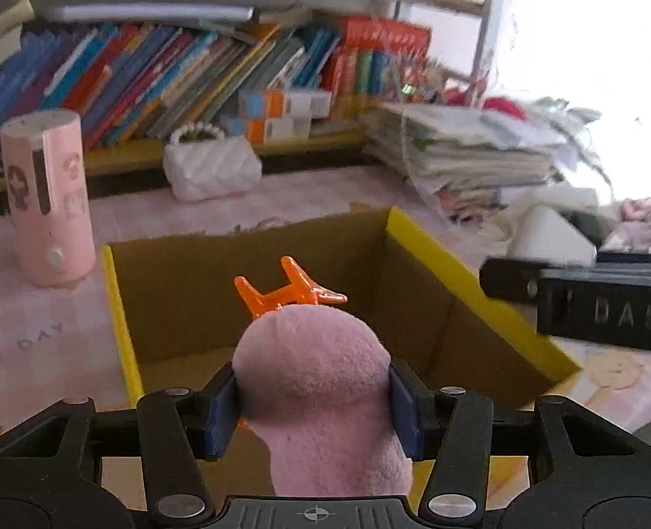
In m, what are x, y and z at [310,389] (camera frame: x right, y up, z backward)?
(-0.004, -0.032, -0.117)

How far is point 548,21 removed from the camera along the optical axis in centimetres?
129.1

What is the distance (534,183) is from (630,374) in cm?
40.0

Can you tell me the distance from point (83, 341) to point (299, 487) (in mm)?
321

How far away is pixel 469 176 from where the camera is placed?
2.225ft

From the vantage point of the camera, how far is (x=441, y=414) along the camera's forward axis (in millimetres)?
100

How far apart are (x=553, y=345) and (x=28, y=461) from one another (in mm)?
274

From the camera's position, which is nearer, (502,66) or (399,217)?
(399,217)

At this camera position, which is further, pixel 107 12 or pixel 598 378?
pixel 107 12

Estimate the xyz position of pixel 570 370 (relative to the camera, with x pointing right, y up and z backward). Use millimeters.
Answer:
(147, -64, -245)

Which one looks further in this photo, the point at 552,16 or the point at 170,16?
the point at 552,16

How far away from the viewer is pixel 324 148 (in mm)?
780

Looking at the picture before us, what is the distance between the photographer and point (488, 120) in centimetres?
72.4

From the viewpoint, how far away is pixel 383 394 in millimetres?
123

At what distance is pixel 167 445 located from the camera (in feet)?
0.251

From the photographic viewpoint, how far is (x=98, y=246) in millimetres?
486

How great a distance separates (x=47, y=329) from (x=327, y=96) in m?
0.563

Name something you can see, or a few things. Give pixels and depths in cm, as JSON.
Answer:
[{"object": "pink cylinder", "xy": [48, 197], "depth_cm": 36.3}, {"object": "pink plush toy", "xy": [317, 389], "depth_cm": 11.7}, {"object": "white quilted purse", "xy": [212, 170], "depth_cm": 59.1}, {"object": "open cardboard box", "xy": [168, 303], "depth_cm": 33.4}]
